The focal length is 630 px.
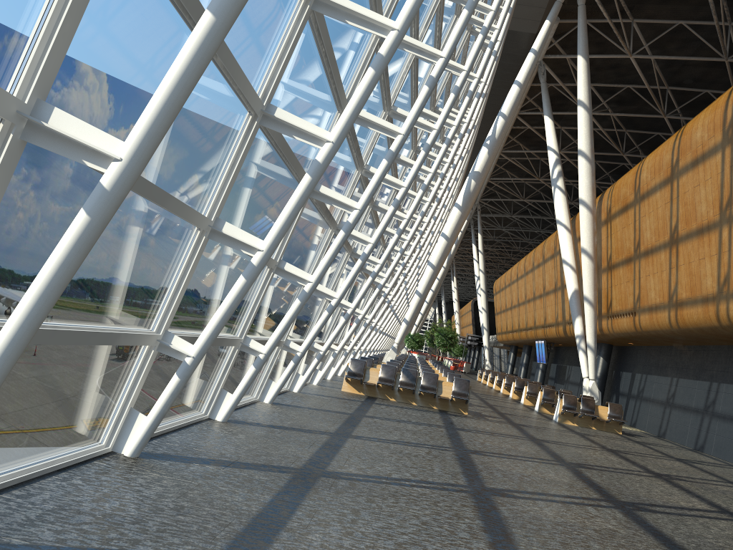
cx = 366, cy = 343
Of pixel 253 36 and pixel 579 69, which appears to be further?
pixel 579 69

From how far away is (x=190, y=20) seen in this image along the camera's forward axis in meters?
4.01

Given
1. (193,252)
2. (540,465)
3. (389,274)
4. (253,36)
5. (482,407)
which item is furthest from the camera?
(482,407)

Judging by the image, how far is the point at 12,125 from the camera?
117 inches

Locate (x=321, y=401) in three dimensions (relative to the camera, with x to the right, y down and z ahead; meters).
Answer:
(-0.93, 1.18, 12.88)

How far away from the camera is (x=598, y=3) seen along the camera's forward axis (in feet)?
75.2

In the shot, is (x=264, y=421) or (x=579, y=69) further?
(x=579, y=69)

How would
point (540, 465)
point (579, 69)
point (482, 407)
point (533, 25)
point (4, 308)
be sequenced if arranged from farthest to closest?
point (533, 25) → point (579, 69) → point (482, 407) → point (540, 465) → point (4, 308)

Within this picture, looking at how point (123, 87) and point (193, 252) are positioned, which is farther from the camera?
point (193, 252)

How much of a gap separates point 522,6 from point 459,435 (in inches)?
708

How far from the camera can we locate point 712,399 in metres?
17.5

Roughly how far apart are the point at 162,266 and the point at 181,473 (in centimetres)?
176

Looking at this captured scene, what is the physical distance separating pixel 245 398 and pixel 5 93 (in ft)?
26.0

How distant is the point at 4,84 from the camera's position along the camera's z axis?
2850 mm

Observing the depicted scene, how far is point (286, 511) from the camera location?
192 inches

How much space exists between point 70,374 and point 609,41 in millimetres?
32022

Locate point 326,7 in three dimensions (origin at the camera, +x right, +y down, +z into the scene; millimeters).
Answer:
(-359, -2978, 5595)

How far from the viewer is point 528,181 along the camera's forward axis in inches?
2097

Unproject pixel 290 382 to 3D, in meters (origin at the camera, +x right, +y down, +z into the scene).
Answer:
(-1.64, 0.85, 13.74)

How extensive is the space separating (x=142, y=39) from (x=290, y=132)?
80.8 inches

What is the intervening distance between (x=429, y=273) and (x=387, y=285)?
4430 millimetres

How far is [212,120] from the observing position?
16.2 ft

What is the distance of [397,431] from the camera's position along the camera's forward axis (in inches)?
414
